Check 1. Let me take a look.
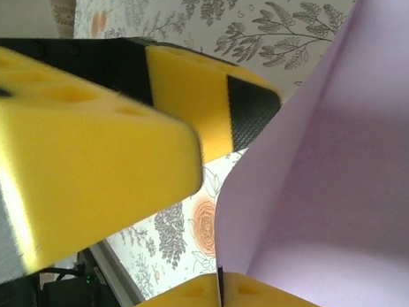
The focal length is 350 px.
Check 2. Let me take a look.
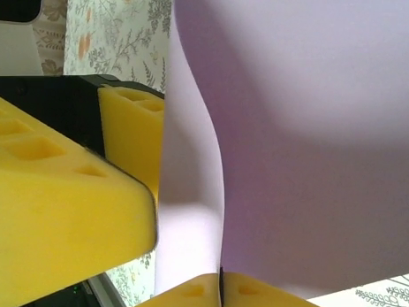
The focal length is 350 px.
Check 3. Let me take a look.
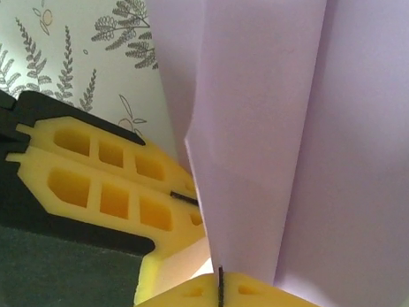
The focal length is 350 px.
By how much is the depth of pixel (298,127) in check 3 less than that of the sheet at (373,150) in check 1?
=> 1.2 inches
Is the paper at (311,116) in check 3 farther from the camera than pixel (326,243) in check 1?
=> nope
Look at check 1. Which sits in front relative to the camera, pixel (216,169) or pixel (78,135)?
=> pixel (78,135)
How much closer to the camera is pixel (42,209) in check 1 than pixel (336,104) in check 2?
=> 2.9 inches
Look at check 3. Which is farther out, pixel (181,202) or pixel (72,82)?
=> pixel (72,82)
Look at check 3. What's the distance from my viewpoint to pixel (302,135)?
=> 4.0 inches
